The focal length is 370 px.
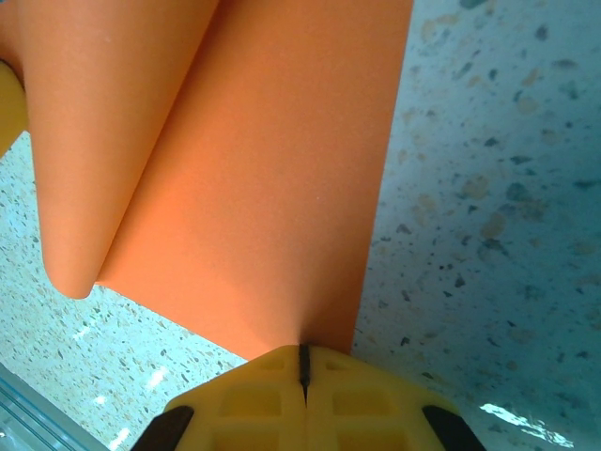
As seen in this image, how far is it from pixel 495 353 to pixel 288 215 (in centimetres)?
4.8

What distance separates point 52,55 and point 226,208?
0.043 m

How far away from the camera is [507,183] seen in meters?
0.056

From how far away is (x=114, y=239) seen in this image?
114 mm

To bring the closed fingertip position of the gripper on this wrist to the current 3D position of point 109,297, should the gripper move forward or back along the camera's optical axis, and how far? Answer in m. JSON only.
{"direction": "forward", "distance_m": 0.041}

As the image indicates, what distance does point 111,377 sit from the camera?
164 mm

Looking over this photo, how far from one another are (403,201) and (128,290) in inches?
3.93

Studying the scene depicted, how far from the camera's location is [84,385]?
0.609 feet

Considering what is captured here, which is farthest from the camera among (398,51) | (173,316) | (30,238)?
(30,238)

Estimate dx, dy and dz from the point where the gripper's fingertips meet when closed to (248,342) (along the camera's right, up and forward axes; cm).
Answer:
(-1.6, 0.3, 1.0)

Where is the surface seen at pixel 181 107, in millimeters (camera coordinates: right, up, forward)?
(-26, 27, 80)

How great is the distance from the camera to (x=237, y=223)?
8.6cm

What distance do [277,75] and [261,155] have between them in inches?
0.63

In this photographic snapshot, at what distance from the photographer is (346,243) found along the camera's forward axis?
74 mm

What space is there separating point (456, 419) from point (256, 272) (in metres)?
0.052

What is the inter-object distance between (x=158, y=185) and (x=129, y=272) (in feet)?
0.132

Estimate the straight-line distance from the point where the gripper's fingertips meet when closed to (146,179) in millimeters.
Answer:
63

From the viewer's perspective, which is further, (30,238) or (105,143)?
(30,238)

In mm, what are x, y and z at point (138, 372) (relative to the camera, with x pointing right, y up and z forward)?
(-66, -58, 148)

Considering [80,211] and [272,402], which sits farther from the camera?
[80,211]

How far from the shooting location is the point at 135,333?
13.5 cm

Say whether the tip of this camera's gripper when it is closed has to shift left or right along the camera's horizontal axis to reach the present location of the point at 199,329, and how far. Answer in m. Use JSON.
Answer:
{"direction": "left", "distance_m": 0.033}

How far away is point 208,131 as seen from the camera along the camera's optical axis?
79 mm

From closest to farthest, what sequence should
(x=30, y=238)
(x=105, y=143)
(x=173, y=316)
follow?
1. (x=105, y=143)
2. (x=173, y=316)
3. (x=30, y=238)

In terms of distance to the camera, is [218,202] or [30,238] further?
[30,238]

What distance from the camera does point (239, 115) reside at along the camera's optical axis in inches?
2.89

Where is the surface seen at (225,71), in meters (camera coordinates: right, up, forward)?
(-0.015, 0.031, 0.071)
